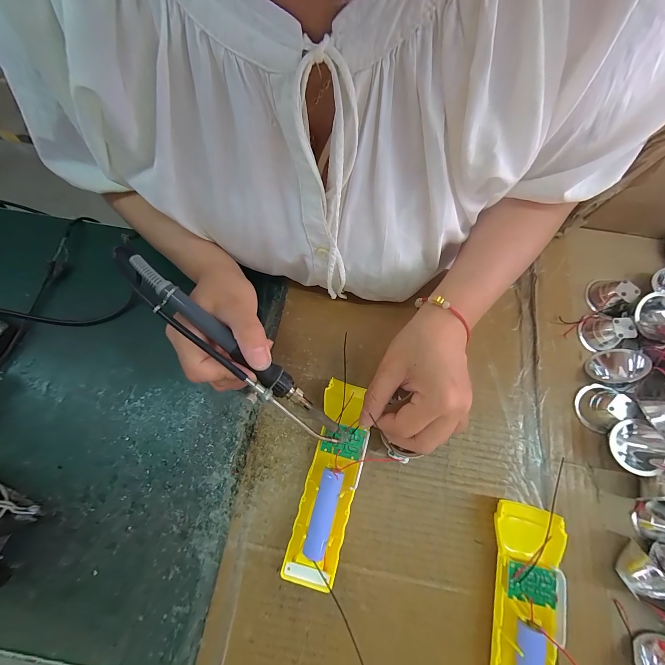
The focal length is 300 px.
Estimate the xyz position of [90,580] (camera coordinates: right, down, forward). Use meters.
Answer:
(-0.192, 0.197, 0.235)

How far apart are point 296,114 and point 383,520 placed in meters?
0.308

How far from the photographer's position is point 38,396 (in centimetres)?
28.0

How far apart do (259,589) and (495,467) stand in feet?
0.741

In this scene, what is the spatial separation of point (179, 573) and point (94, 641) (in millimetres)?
68

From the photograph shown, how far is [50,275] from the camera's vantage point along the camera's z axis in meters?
0.314

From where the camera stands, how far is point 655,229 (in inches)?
12.09

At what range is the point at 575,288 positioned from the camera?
0.306 meters

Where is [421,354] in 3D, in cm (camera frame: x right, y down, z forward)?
(6.6, 1.7, 22.1)

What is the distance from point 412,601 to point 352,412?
6.12 inches

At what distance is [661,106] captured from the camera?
0.185 metres

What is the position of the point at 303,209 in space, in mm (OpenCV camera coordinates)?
(-21, -91, 218)

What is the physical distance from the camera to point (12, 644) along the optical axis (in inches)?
8.61

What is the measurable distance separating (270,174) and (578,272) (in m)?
0.321

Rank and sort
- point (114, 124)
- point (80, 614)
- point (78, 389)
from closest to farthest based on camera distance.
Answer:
point (114, 124) → point (80, 614) → point (78, 389)

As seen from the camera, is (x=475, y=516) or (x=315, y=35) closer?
(x=315, y=35)

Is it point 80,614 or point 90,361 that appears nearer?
point 80,614

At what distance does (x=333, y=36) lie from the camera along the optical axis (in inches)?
5.88

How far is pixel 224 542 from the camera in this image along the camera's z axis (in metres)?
0.250

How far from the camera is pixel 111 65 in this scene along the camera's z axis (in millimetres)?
153

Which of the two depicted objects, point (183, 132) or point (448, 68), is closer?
point (448, 68)

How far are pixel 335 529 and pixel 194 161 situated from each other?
11.59 inches

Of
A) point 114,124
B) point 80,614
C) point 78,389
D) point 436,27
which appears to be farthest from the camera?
point 78,389
